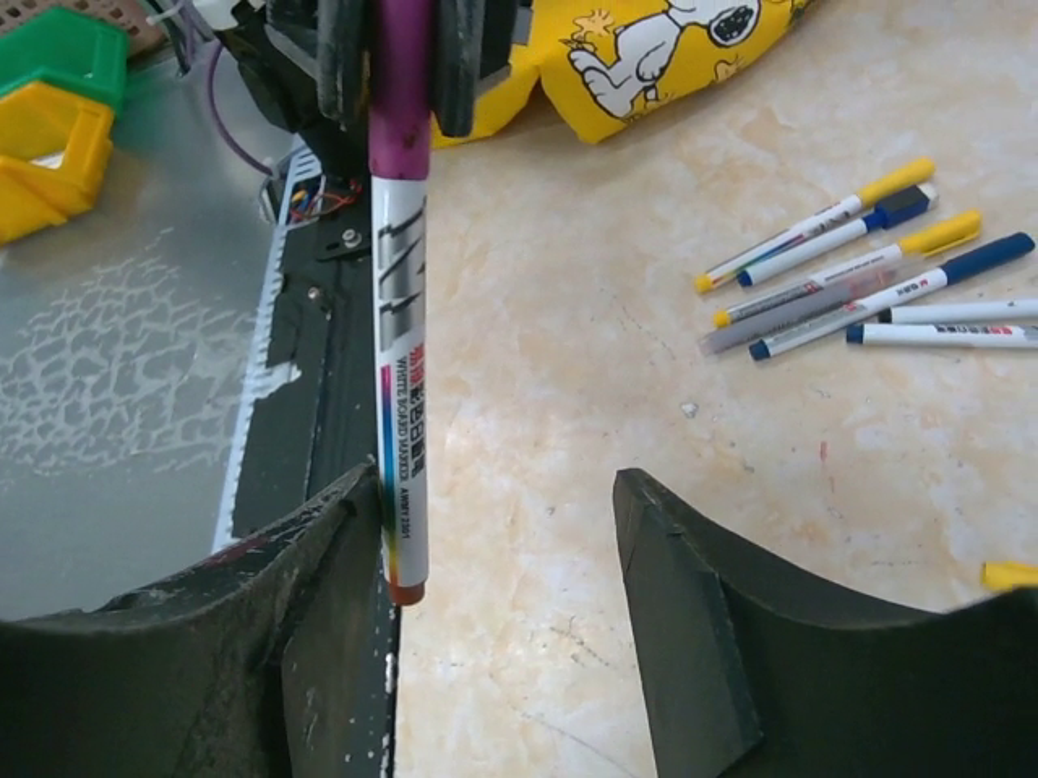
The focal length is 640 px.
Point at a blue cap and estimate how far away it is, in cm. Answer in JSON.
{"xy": [905, 203], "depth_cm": 33.6}
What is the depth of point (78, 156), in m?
0.61
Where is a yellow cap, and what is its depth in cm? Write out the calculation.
Position in the image: (949, 234)
Endpoints: (904, 252), (982, 220)
Size in pixels = sqrt((982 - 904)^2 + (252 - 220)^2) = 84 px
Real size: about 4.0 cm
Depth = focal length * real size / size in pixels = 640 * 4.0 / 84 = 30.5 cm
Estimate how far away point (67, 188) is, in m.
0.60
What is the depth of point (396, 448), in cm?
13.4
